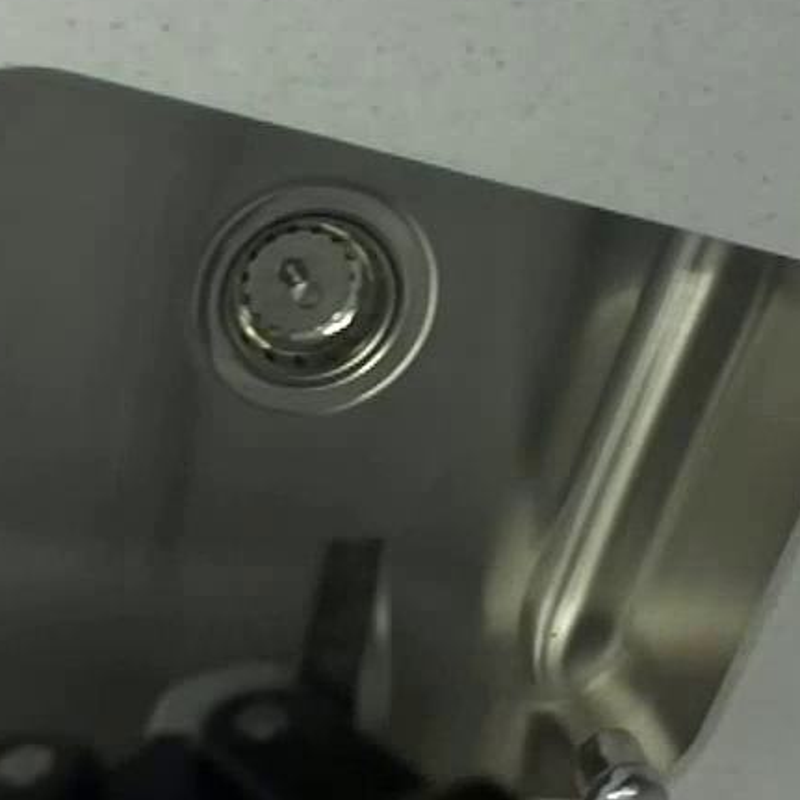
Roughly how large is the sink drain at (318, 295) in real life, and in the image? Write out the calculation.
True size ≈ 11.0 cm
Endpoints: (304, 410), (332, 185)
Size in the image = sqrt((332 - 304)^2 + (410 - 185)^2) = 227 px
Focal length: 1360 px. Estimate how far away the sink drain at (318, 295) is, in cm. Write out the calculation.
Depth = focal length * true size / size in the image = 1360 * 11.0 / 227 = 65.9 cm
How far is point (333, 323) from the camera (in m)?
0.66
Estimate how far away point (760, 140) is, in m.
0.49
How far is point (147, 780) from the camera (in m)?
0.12
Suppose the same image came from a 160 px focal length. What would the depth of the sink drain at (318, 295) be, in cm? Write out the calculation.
Depth = focal length * true size / size in the image = 160 * 11.0 / 227 = 7.8 cm
